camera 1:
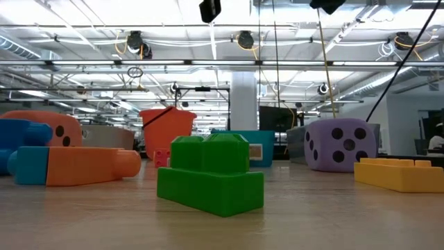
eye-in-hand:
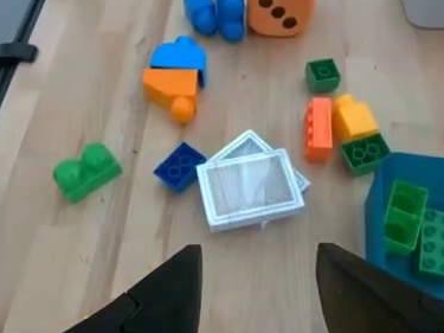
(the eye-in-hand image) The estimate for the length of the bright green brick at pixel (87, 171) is 6.2 centimetres.
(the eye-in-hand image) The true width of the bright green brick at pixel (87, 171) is 3.5 centimetres.
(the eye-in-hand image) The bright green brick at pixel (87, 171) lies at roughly 39.1 centimetres from the camera.
